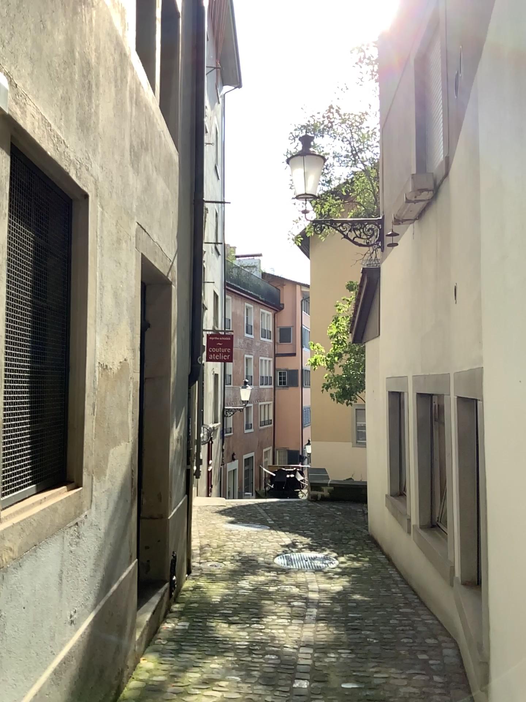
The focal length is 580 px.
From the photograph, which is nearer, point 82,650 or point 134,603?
point 82,650

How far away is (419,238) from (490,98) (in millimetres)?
2727

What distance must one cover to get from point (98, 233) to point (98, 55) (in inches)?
34.6

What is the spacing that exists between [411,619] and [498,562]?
2480mm

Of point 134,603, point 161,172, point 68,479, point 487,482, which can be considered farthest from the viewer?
point 161,172

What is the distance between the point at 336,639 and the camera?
12.9ft

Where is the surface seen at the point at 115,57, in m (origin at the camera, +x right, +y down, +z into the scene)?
(-0.82, -1.60, 3.21)

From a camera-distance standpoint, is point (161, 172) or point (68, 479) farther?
point (161, 172)

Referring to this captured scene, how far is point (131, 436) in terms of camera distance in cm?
337

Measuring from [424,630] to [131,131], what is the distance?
3847 mm

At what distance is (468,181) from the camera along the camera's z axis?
3.16 meters

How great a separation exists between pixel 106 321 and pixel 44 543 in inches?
45.6

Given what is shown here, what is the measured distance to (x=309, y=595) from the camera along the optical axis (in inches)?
192

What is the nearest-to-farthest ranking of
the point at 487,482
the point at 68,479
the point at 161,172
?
the point at 487,482 → the point at 68,479 → the point at 161,172

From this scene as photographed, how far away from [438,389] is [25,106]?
321cm

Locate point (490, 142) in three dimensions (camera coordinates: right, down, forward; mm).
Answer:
(893, -813, 2307)

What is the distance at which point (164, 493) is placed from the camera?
468 centimetres

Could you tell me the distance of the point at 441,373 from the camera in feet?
13.4

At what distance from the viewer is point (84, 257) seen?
267 cm

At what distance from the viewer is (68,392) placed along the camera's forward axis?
8.31 ft

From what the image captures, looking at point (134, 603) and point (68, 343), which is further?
point (134, 603)

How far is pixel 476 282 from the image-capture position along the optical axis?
2.83m

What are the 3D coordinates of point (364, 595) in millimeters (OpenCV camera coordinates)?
(837, 2053, 4883)
